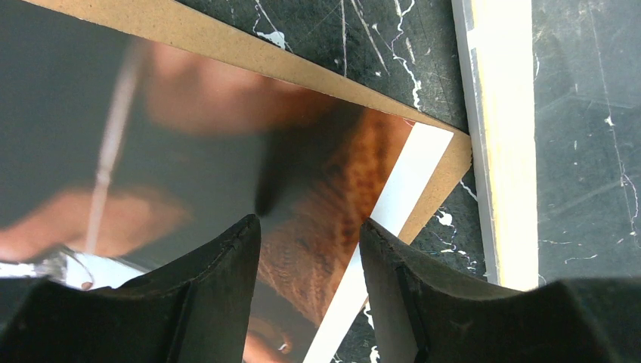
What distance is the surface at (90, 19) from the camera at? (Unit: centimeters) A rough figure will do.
Around 12 centimeters

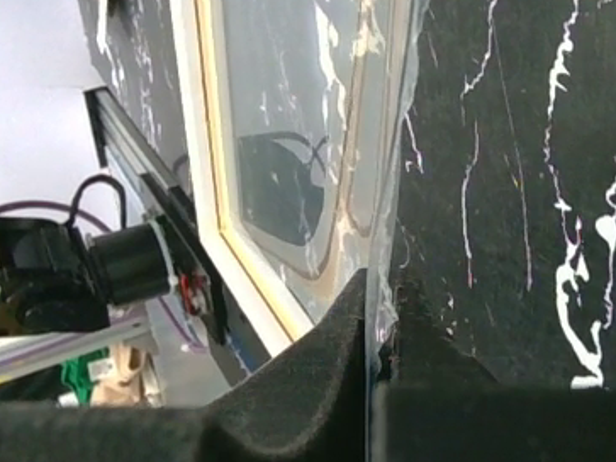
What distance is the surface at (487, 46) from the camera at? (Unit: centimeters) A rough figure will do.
Around 18 centimeters

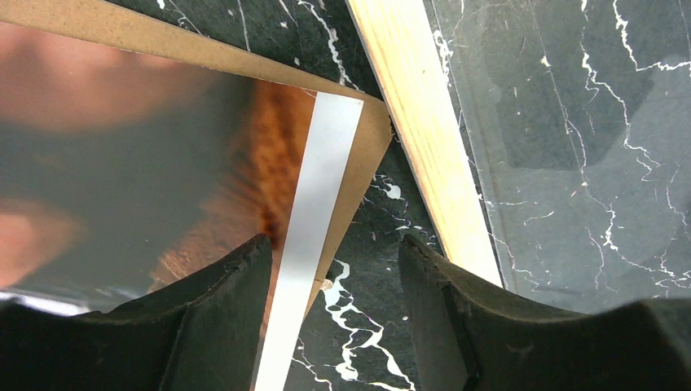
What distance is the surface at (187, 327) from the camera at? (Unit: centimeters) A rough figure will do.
Around 7 centimeters

